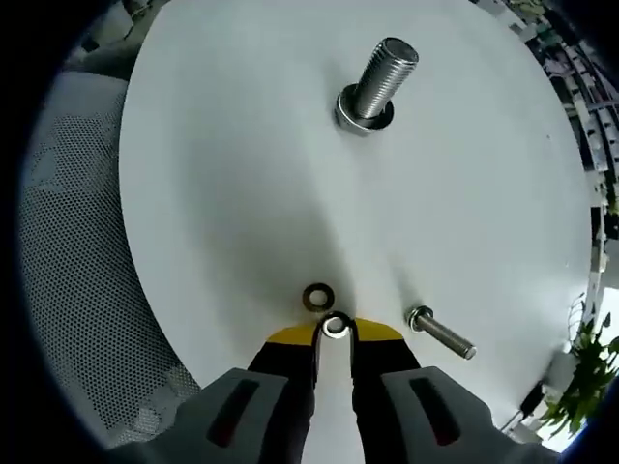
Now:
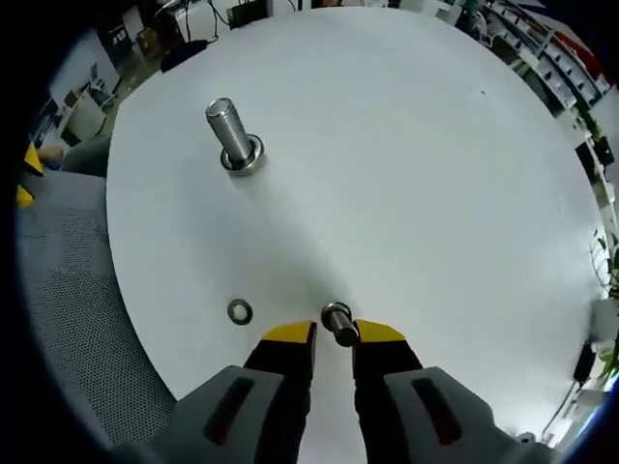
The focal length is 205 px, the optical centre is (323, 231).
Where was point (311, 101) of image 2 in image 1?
[426, 79]
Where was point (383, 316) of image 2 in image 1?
[441, 318]
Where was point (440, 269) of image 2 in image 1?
[486, 287]
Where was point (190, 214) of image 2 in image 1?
[265, 156]
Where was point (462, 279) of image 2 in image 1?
[494, 300]
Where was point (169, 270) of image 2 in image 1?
[218, 227]
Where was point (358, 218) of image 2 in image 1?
[452, 225]
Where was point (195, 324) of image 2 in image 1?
[249, 303]
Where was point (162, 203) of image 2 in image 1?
[217, 130]
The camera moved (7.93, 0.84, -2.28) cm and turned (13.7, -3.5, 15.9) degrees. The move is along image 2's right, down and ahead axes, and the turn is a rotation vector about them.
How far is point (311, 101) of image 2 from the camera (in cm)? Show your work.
In image 1: (426, 79)
Lens distortion: too large to triangulate
Estimated depth ≈ 18.3 cm
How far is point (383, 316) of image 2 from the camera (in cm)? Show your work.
In image 1: (441, 318)
Lens distortion: too large to triangulate
Estimated depth ≈ 13.5 cm
